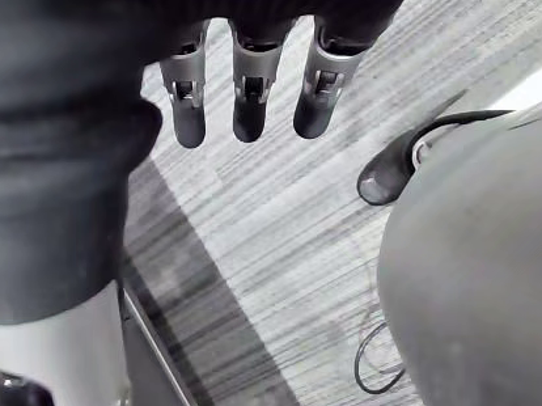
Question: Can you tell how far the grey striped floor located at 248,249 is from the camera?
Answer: 64.3 cm.

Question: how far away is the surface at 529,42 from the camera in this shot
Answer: 50.1 cm.

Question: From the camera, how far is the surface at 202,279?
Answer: 67.4 cm.

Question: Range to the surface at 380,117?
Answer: 56.1 cm.

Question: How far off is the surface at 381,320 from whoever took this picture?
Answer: 59.6 cm.

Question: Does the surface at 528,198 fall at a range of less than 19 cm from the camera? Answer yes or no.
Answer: Yes.

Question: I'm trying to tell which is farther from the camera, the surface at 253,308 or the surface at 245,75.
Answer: The surface at 253,308.

